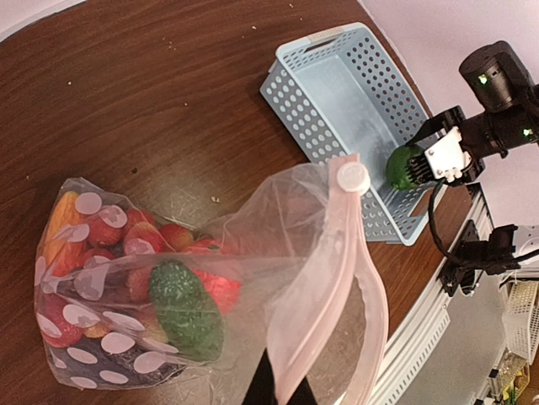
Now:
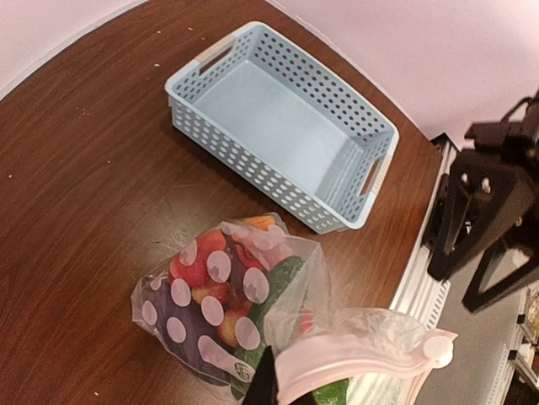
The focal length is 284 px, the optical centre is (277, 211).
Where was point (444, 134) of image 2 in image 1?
[478, 183]
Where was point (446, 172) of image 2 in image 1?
[472, 219]
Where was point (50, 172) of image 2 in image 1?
[117, 93]
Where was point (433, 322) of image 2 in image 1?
[427, 352]
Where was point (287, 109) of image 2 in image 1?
[362, 114]
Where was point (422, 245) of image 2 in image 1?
[438, 279]
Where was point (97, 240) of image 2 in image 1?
[152, 180]
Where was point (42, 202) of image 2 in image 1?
[100, 121]
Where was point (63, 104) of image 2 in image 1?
[149, 29]
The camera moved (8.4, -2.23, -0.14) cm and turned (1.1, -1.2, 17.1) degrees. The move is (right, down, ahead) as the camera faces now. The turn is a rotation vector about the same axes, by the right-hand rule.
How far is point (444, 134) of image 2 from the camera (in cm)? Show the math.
In image 1: (478, 183)
Lens distortion: too large to triangulate
Depth by eye ≈ 61.7 cm
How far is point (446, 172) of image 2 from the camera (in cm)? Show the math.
In image 1: (472, 219)
Lens distortion: too large to triangulate
Depth by eye ≈ 58.0 cm
